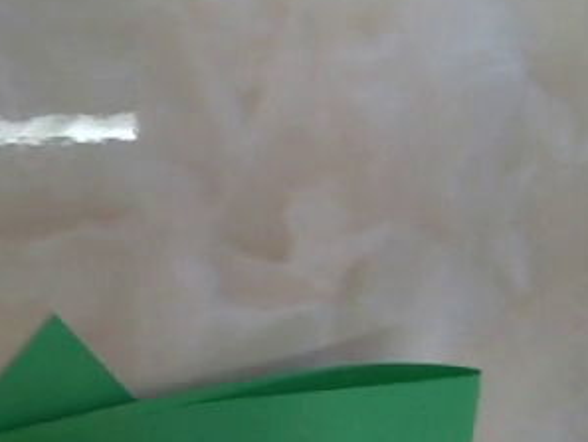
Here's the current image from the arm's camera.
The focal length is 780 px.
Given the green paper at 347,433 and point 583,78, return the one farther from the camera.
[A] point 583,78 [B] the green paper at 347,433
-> [A]
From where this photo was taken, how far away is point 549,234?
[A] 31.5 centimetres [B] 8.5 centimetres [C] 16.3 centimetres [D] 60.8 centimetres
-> [C]
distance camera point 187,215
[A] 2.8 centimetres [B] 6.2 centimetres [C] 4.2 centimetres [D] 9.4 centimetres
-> [D]
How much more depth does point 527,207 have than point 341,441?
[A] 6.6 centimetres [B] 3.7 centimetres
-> [B]
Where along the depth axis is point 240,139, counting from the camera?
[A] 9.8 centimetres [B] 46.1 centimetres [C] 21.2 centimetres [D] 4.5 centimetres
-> [A]
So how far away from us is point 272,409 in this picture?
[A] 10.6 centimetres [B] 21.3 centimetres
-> [A]
